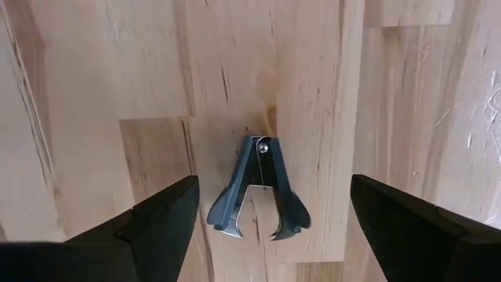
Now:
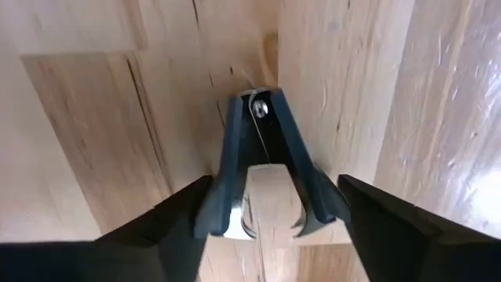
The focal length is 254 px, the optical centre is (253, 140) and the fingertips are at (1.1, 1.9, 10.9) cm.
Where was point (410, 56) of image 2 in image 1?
[361, 120]
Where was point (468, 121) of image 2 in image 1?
[409, 164]
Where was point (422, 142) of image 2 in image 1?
[379, 178]
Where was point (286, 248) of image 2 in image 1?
[285, 264]
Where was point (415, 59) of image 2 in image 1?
[364, 122]
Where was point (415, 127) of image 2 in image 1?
[373, 167]
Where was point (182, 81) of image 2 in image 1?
[214, 135]
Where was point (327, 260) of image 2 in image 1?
[319, 277]
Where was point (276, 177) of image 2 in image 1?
[269, 200]
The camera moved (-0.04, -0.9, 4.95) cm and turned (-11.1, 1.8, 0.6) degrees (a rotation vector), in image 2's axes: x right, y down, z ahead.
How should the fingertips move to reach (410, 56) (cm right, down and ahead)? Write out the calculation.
In image 1: (361, 120)
Lens distortion: small
Without the rotation = (361, 120) rotated by (11.1, -1.8, -0.6) degrees = (355, 69)
Shift in x = 355 − 410 = -55 px
Pixels from centre = 355 − 253 = 102 px
Depth = (focal length × move right − pixels from centre × move ahead) / shift = (254 × (-0.04) − 102 × 4.95) / (-55) = (-10.16 − 504.9) / (-55) = -515.06 / (-55) = 9.4 cm
Right of the camera = (x − centre x) × depth / focal length = (410 − 253) × 9.4 / 254 = 5.8 cm
Down from the camera = (y − centre y) × depth / focal length = (56 − 140) × 9.4 / 254 = -3.1 cm
Offset = (right, down, depth) − fingertips = (5.8, -3.1, 9.4) − (1.1, 1.9, 10.9) = (4.7, -5.0, -1.5) cm
Between the fingers? no
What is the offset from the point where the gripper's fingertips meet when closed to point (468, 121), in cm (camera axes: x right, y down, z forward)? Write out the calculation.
In image 1: (409, 164)
Lens distortion: small
Without the rotation = (409, 164) rotated by (11.1, -1.8, -0.6) degrees = (398, 113)
Shift in x = 398 − 468 = -70 px
Pixels from centre = 398 − 253 = 145 px
Depth = (focal length × move right − pixels from centre × move ahead) / shift = (254 × (-0.04) − 145 × 4.95) / (-70) = (-10.16 − 717.75) / (-70) = -727.91 / (-70) = 10.4 cm
Right of the camera = (x − centre x) × depth / focal length = (468 − 253) × 10.4 / 254 = 8.8 cm
Down from the camera = (y − centre y) × depth / focal length = (121 − 140) × 10.4 / 254 = -0.8 cm
Offset = (right, down, depth) − fingertips = (8.8, -0.8, 10.4) − (1.1, 1.9, 10.9) = (7.7, -2.7, -0.5) cm
Between the fingers? no
